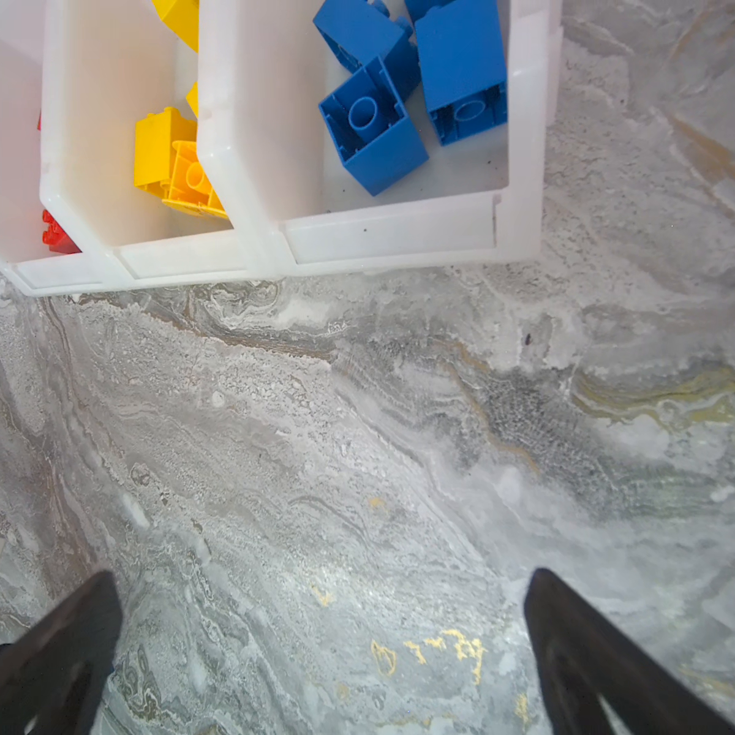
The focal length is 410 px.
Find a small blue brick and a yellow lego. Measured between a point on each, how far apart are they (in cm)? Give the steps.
Small blue brick: at (366, 116), depth ≈ 18.2 cm
Yellow lego: at (162, 128), depth ≈ 24.8 cm
Gap across the image ≈ 11.9 cm
Depth gap = 24.8 − 18.2 = 6.6 cm
Distance = √(gap across the image² + depth gap²) = √(11.9² + 6.6²) = 13.6 cm
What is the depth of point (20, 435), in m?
0.39
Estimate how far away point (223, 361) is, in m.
0.27
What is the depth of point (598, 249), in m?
0.17
